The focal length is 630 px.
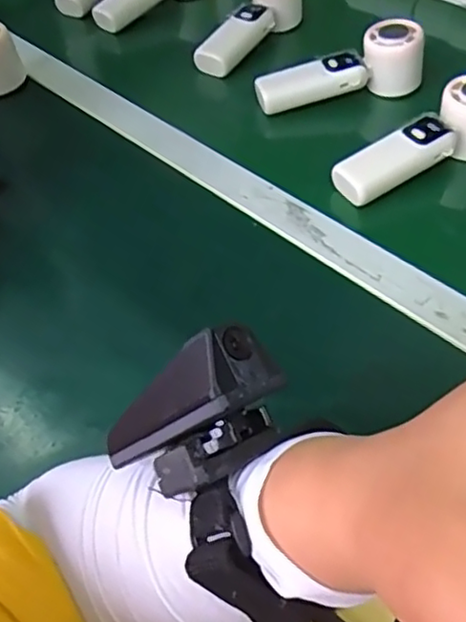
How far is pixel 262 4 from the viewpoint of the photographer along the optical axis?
0.673m

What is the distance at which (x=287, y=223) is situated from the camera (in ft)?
1.640

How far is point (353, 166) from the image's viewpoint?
0.505 m

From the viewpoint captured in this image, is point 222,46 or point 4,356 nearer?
point 4,356

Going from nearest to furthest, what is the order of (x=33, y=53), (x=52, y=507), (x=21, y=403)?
(x=52, y=507) → (x=21, y=403) → (x=33, y=53)

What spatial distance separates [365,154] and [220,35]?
248 mm

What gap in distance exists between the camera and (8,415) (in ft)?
1.350

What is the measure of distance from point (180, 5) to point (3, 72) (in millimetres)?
266

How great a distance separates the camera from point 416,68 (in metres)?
0.593

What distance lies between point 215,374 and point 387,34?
1.661 feet

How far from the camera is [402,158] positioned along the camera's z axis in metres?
0.505

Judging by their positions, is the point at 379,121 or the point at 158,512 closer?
the point at 158,512

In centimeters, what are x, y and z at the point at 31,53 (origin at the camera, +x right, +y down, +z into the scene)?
(-21.0, -26.9, 65.4)

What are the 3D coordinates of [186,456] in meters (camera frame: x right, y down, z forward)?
(-0.014, 0.045, 0.198)

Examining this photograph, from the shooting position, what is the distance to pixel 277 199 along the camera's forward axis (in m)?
0.521

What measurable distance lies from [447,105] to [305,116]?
0.480 feet

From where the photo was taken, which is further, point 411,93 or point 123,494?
point 411,93

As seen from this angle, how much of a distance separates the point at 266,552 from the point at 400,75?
1.716ft

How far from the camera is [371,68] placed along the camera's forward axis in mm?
592

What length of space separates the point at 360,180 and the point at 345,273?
0.088 meters

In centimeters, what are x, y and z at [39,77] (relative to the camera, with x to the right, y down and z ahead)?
(-20.4, -24.6, 66.1)

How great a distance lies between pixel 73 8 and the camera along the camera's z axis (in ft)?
2.429

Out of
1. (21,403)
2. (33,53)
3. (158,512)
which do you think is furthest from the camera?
(33,53)
